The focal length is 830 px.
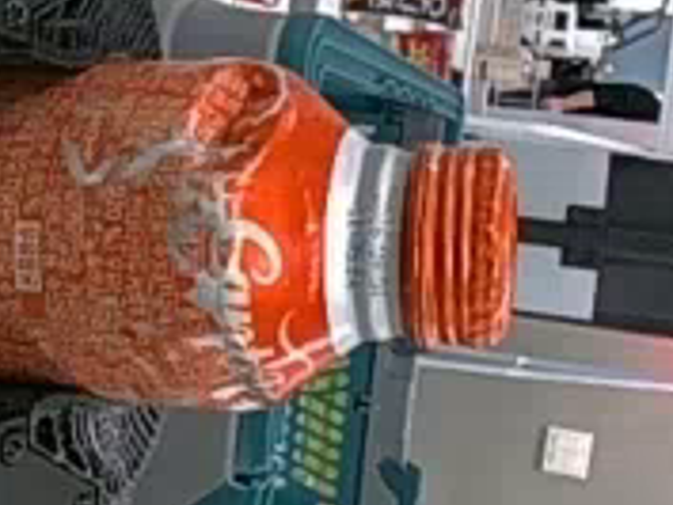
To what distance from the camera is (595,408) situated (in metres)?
2.184

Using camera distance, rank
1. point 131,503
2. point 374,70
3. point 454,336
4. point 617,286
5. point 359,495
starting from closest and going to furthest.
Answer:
point 454,336 < point 131,503 < point 374,70 < point 359,495 < point 617,286

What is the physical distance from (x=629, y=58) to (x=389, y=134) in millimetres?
7511

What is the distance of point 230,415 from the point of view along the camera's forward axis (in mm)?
282

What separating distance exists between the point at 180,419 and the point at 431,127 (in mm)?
306

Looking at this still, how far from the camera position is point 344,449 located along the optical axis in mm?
582

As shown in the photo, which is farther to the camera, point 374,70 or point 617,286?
point 617,286

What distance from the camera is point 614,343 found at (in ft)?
7.098

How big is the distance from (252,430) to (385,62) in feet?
0.522

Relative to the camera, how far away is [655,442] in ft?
7.003

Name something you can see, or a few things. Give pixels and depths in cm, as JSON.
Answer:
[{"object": "orange cap", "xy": [465, 244], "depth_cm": 14.1}]

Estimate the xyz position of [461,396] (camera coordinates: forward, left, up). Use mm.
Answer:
(2307, -358, -406)

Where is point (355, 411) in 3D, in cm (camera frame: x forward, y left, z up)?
(57.6, -1.5, -11.0)

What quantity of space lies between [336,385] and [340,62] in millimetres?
344

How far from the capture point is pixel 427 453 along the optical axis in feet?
7.698

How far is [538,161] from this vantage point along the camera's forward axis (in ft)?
7.224

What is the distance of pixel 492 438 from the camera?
2.282 metres
